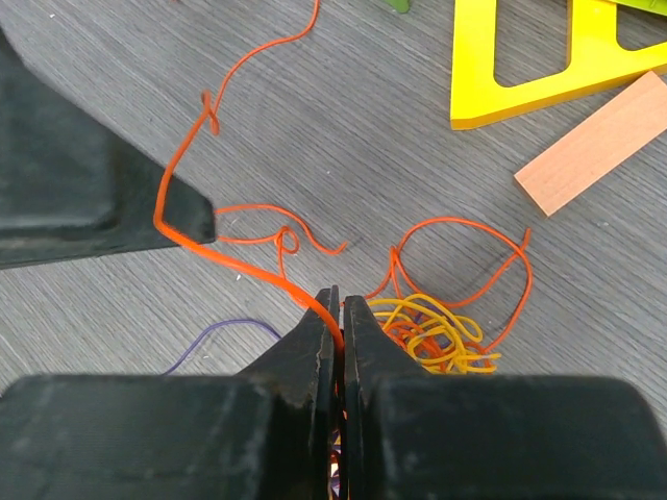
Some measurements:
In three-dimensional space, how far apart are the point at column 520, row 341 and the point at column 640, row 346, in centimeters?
Roughly 5.2 cm.
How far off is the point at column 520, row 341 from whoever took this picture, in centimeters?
Roughly 21.3 cm.
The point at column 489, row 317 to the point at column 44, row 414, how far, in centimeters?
Roughly 21.0 cm.
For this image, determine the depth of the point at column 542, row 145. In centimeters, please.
Roughly 21.8 cm.
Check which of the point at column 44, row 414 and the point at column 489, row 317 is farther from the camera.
The point at column 489, row 317.
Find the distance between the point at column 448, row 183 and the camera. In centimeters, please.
Roughly 23.0 cm.
